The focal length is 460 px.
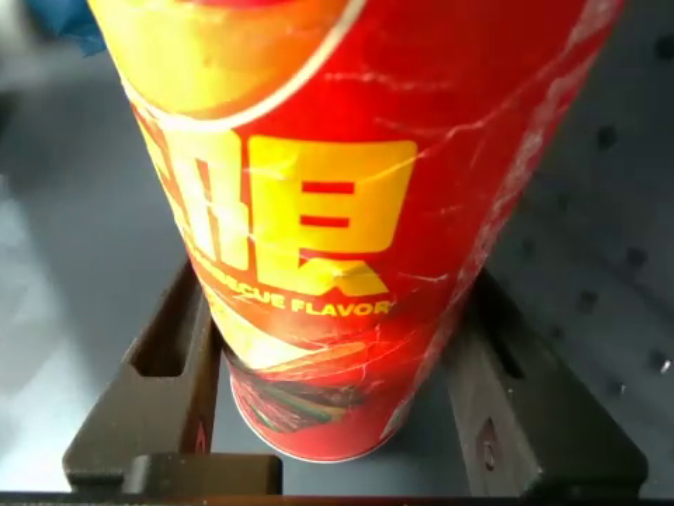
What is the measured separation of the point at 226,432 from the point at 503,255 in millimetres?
128

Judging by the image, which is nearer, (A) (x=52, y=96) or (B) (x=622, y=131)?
(B) (x=622, y=131)

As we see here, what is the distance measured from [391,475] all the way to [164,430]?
0.429 feet

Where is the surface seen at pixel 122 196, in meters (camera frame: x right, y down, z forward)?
(-0.115, -0.031, 0.236)

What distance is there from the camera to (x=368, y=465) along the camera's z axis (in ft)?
0.59

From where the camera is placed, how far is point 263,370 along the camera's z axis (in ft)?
0.31

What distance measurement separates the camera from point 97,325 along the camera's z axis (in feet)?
0.65

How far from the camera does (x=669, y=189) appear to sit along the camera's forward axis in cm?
11.8

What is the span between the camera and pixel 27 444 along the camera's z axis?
0.17 m

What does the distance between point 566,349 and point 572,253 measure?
0.04 meters

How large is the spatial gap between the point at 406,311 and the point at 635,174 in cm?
8.4

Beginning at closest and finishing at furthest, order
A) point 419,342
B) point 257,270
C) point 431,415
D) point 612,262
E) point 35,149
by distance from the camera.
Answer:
point 257,270 → point 419,342 → point 612,262 → point 431,415 → point 35,149

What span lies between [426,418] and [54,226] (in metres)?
0.20

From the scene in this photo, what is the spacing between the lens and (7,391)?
0.580 feet

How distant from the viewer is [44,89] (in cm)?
27.8

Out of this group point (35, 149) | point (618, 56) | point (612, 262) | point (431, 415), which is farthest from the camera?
point (35, 149)

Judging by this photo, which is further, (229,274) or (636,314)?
(636,314)

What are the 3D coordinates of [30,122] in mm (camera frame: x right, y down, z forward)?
(-186, -79, 261)

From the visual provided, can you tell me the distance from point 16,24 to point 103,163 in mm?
178

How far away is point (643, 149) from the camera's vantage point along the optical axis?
0.388 ft

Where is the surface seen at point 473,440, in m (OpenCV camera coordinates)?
(0.028, 0.039, 0.099)

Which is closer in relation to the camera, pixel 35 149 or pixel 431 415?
pixel 431 415

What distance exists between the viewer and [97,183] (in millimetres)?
239
